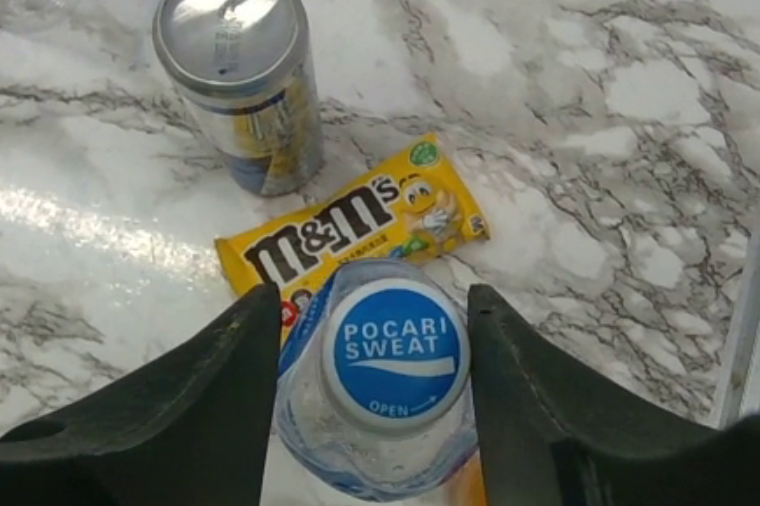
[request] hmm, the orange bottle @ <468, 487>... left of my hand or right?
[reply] right
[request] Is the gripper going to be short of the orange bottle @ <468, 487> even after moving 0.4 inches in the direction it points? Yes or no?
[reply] yes
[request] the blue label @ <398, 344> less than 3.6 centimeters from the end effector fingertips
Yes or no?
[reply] yes
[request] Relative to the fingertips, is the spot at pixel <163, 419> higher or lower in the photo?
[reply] lower
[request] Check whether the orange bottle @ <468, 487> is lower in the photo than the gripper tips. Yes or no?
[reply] yes
